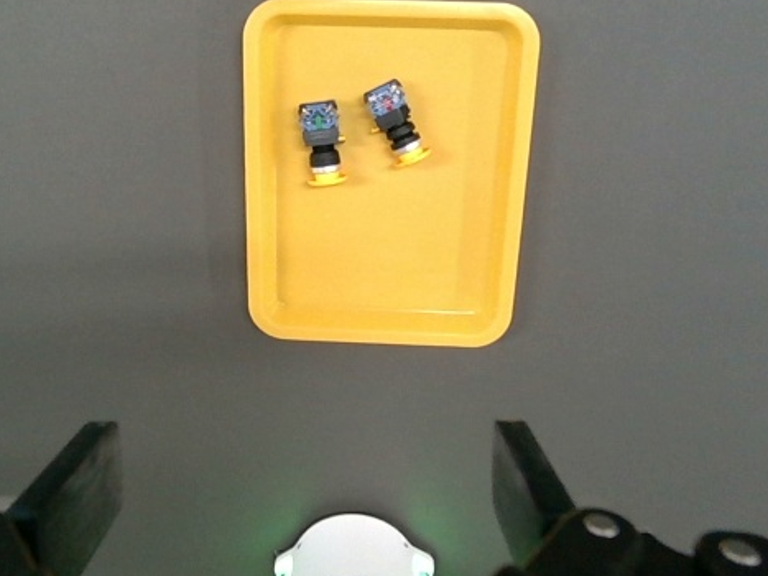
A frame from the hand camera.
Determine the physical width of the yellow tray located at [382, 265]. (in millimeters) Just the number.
267
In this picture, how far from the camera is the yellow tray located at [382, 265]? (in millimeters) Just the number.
660
